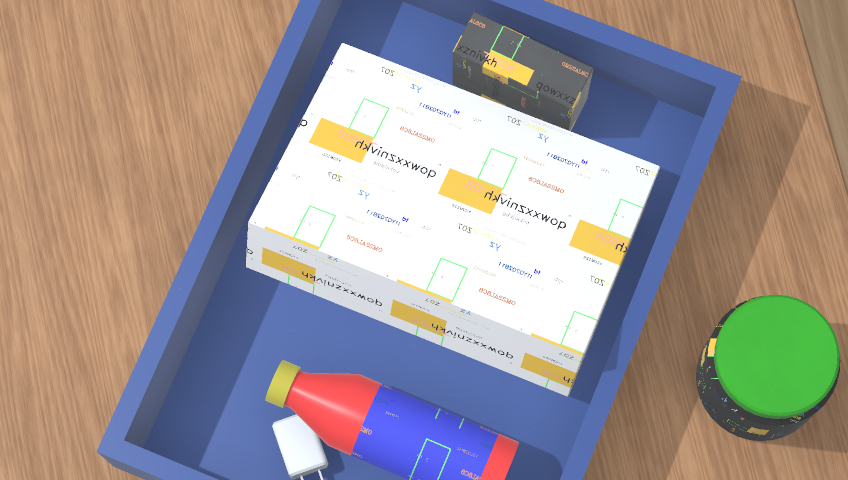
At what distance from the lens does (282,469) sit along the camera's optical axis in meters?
1.455

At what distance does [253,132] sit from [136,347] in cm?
17.5

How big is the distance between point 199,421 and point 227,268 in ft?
0.359

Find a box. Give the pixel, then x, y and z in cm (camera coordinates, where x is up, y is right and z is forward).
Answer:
(520, 72), at (11.4, 6.6, 144.4)

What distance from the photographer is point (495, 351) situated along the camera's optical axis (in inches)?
55.25

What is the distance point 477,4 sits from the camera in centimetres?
147.6

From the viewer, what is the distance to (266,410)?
1464 millimetres

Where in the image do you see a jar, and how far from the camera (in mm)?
(768, 367), 1375 mm

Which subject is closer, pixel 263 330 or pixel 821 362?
pixel 821 362

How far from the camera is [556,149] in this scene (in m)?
1.441

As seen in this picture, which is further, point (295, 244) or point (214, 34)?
point (214, 34)

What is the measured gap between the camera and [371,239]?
1391mm

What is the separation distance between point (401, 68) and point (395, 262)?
15.3 centimetres

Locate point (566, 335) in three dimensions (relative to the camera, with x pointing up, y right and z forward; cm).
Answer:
(-6.2, 9.2, 137.1)

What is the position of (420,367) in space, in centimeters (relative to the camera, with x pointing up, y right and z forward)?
(-8.8, -0.2, 147.0)

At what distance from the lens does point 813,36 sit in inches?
86.41

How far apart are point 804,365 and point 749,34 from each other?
276 mm

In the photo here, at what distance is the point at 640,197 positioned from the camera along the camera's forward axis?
1429mm

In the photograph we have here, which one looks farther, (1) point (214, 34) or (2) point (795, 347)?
(1) point (214, 34)
